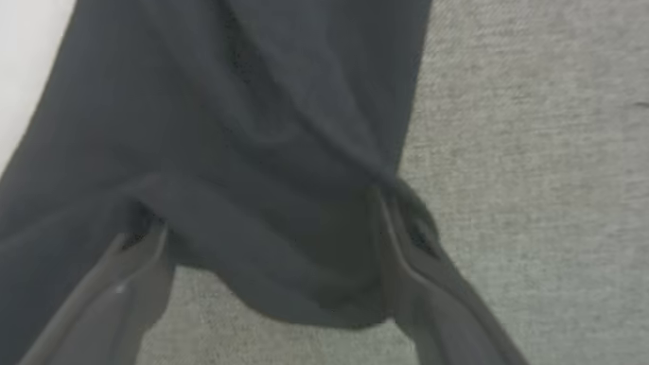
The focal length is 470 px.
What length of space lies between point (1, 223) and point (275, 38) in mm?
100

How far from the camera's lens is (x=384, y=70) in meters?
0.126

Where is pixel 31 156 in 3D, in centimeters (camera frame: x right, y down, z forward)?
(-8.5, -0.7, 12.5)

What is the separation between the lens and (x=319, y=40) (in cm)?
12.0

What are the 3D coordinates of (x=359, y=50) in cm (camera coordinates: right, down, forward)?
(0.9, -3.5, 12.5)

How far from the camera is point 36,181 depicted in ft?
0.413

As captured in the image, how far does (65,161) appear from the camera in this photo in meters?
0.126

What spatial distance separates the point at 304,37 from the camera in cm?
12.0

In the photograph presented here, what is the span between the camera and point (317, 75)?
120 millimetres

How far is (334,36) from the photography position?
4.81 inches

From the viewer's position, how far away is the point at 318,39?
0.395 ft

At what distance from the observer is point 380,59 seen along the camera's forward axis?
12.6cm

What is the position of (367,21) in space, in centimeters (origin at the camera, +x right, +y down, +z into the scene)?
(1.1, -4.3, 12.4)
